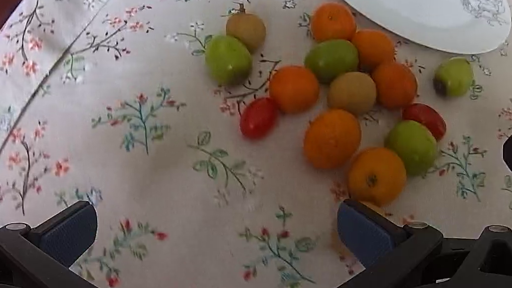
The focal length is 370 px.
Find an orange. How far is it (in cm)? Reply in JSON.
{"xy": [332, 137], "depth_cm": 18.7}
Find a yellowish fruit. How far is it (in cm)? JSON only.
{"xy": [352, 92], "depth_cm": 21.0}
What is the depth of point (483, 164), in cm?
19.9
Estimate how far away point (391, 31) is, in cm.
25.1
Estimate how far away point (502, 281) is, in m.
0.055
